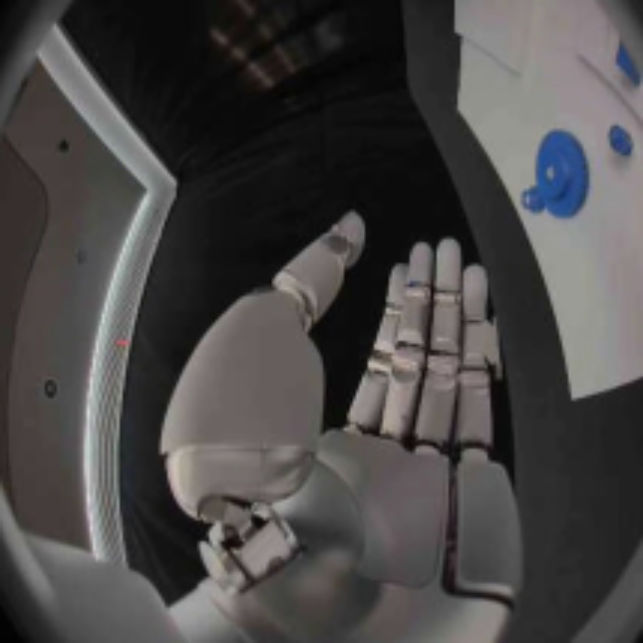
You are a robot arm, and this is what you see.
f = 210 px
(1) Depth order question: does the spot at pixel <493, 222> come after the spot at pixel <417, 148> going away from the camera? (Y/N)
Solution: N
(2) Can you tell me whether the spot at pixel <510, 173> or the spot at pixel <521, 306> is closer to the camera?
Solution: the spot at pixel <510, 173>
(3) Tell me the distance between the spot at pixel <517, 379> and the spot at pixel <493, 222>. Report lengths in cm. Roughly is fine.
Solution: ~19 cm
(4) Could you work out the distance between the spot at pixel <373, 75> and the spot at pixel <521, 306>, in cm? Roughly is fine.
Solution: ~131 cm
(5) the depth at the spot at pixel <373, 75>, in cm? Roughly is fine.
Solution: ~88 cm
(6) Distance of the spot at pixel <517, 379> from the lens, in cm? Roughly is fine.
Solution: ~22 cm
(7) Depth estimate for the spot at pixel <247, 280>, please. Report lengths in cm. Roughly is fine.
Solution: ~82 cm
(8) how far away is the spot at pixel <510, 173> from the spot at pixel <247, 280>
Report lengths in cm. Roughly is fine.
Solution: ~83 cm
